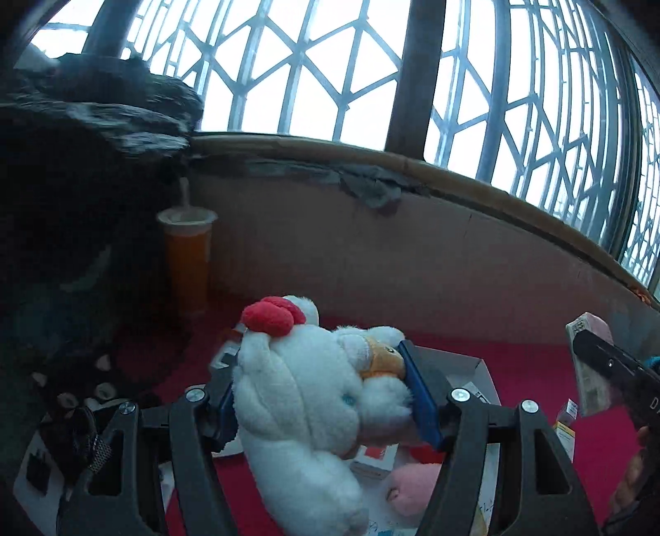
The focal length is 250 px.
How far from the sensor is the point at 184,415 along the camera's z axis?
62mm

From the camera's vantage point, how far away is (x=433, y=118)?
1.618 ft

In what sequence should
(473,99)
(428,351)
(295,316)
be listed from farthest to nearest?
(473,99) → (428,351) → (295,316)

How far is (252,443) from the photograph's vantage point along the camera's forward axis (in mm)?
69

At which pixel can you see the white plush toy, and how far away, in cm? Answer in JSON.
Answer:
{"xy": [297, 396], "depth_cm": 7.4}

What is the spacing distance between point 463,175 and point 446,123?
232 mm

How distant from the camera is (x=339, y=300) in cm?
45.1

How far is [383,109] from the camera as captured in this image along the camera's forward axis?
0.49 m

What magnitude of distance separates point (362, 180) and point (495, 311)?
0.38 meters

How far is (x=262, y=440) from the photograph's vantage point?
0.07 m

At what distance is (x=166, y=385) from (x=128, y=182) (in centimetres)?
24.2

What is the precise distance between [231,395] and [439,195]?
420mm

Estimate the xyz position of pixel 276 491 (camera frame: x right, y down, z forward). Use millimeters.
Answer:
(-16, 66, 56)

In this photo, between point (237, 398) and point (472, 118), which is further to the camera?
point (472, 118)

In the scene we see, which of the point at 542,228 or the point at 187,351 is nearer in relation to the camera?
the point at 187,351

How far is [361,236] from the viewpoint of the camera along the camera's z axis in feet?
1.31

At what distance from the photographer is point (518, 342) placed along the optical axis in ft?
1.58

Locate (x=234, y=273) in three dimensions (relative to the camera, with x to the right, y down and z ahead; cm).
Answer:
(-16.9, -0.7, 43.8)
